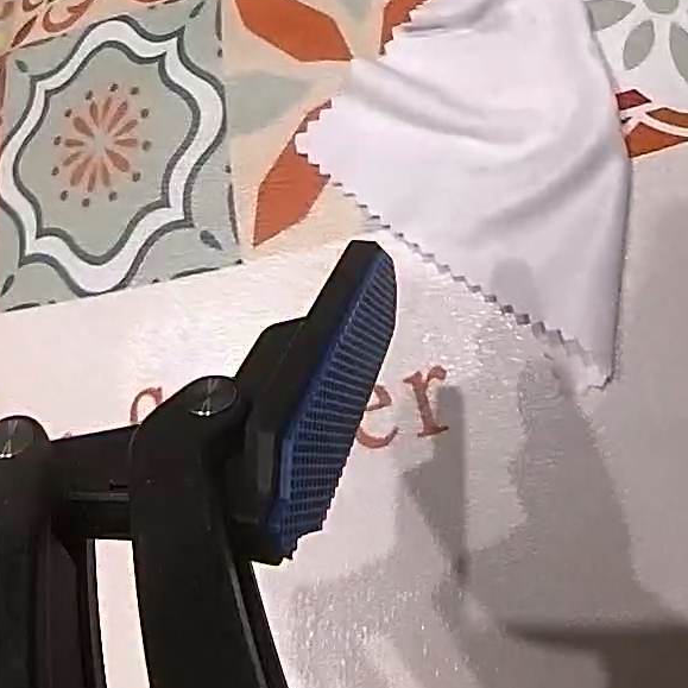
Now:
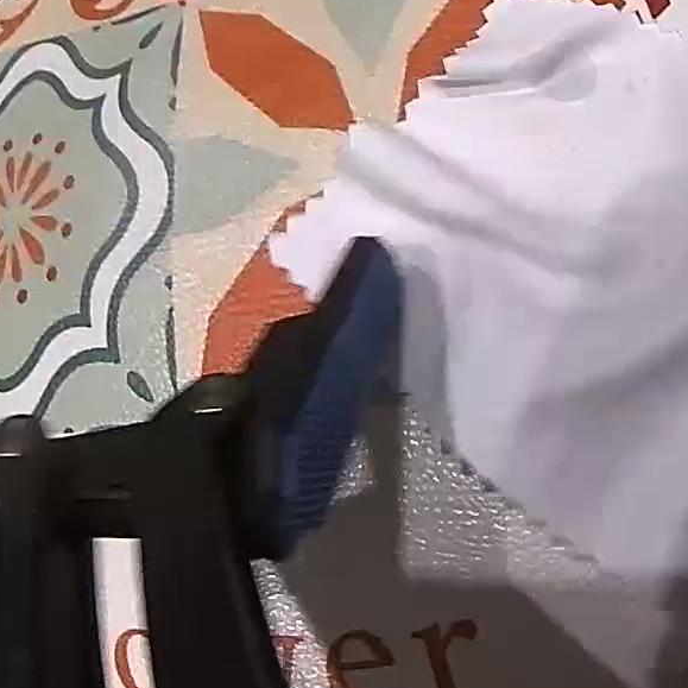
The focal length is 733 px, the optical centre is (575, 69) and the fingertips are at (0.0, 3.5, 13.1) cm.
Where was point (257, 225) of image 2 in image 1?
[289, 124]
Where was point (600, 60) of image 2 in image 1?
[513, 7]
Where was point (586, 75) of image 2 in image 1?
[504, 18]
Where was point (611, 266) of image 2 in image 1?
[523, 135]
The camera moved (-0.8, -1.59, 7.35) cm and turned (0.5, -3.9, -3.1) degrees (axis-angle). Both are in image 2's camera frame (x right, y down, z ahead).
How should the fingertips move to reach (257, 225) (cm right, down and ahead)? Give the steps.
Same point in image 1: (289, 124)
Lens distortion: too large to triangulate
Depth by eye: about 12.8 cm
Right of the camera: about -6.1 cm
Down from the camera: about 3.0 cm
Offset = (right, down, depth) - fingertips = (-6.1, 3.0, 12.8) - (0.0, 3.5, 13.1) = (-6.1, -0.5, -0.3) cm
Would closing now pinch that exact spot? no
